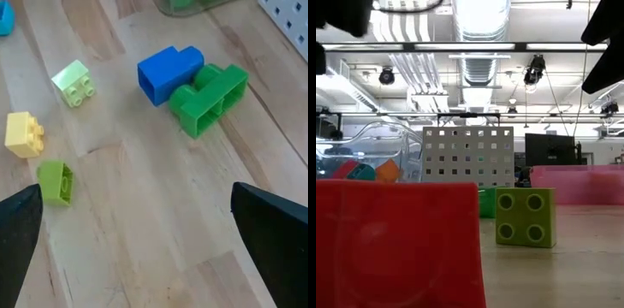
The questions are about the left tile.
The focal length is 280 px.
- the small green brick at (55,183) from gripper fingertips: 12.7 cm
